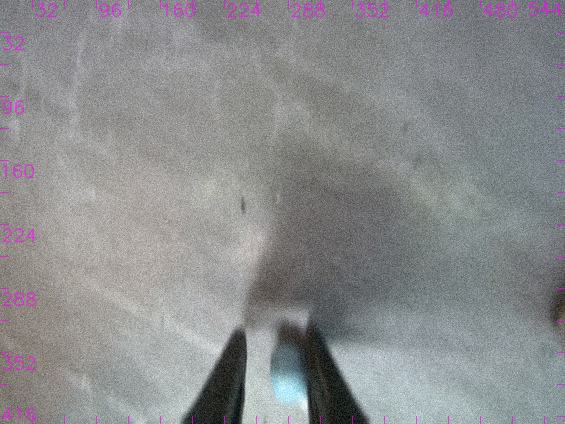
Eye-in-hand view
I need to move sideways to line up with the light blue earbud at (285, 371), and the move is 0.005m right.
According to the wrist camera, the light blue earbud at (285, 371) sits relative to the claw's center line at 0.007m down.
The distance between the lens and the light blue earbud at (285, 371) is 0.091m.
